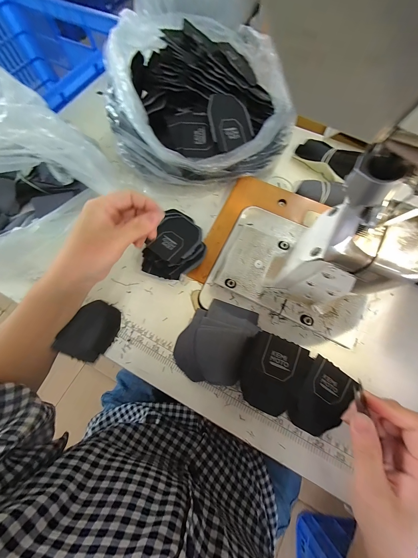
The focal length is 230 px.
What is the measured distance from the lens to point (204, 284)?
33.3 centimetres

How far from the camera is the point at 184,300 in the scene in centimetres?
32.7

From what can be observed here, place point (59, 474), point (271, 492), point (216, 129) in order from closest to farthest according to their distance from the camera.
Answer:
1. point (59, 474)
2. point (216, 129)
3. point (271, 492)

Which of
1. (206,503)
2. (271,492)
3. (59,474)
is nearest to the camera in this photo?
(59,474)

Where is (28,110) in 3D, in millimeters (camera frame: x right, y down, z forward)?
(-219, -205, 275)

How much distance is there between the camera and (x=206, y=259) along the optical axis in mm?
343

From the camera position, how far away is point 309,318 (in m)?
0.298

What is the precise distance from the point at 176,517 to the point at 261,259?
285mm

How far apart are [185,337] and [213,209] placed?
216 mm

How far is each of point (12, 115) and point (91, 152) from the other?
0.267 ft

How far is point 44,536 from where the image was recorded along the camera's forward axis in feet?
0.525

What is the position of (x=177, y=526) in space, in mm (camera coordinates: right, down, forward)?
(-26, 204, 186)

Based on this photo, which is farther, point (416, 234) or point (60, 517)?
point (60, 517)

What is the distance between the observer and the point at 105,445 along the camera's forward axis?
0.250 metres

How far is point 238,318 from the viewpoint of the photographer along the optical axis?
304 millimetres

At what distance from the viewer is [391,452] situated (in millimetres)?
198

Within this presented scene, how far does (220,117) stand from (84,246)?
0.254 m

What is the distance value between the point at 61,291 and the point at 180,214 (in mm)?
193

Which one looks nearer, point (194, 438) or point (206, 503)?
point (206, 503)

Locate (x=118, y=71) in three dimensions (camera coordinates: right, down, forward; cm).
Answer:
(-12.1, -27.8, 30.2)

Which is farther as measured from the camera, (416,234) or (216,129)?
(216,129)

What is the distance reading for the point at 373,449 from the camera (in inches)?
7.00

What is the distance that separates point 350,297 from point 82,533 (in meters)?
0.354
